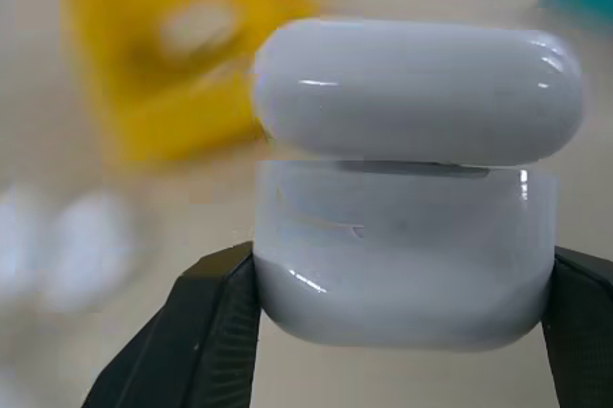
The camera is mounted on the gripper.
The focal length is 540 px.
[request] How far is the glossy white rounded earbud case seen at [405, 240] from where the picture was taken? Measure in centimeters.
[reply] 8.6 centimeters
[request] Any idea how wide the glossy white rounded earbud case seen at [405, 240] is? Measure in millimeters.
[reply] 49 millimeters
